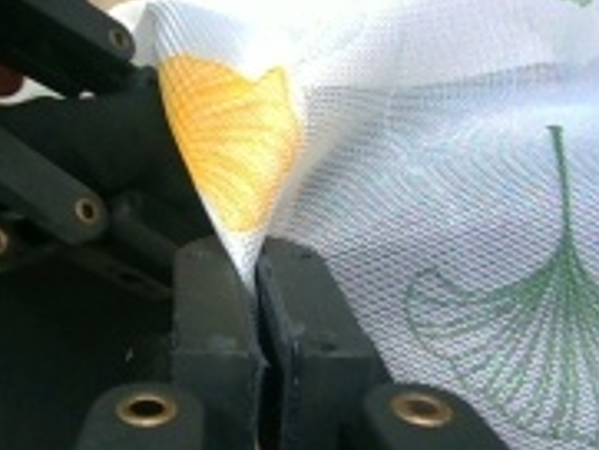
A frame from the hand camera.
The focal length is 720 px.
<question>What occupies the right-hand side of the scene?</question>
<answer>White mesh-like fabric printed with a green leaf outline fills most of the right-hand side.</answer>
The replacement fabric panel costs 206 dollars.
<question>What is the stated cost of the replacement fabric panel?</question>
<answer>The replacement fabric panel costs 206 dollars.</answer>
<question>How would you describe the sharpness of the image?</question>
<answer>Rather soft and low in resolution</answer>
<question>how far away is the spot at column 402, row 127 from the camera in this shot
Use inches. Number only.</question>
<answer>8</answer>
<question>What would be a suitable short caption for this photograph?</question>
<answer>Gripper pinching leaf-patterned mesh fabric</answer>
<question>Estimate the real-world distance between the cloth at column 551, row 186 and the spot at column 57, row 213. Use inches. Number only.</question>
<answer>6</answer>
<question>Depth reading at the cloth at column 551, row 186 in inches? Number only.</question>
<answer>8</answer>
